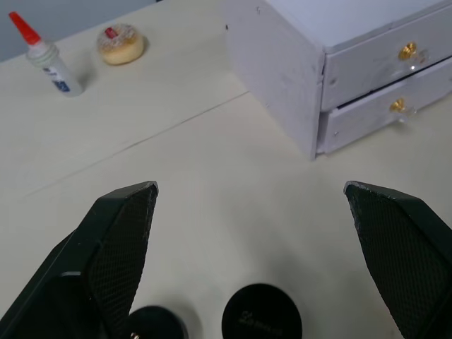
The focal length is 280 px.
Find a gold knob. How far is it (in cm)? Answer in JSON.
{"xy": [408, 51], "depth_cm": 21.4}
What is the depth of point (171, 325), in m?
0.189
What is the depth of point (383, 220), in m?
0.077
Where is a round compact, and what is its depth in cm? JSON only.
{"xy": [259, 312], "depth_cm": 18.3}
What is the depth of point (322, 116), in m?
0.236
